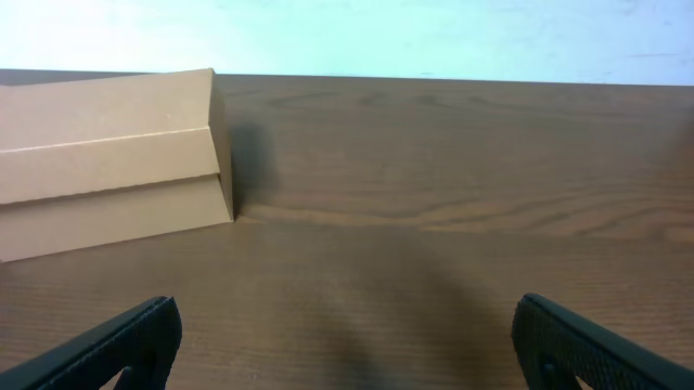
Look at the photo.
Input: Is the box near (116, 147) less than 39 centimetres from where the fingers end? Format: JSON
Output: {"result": true}
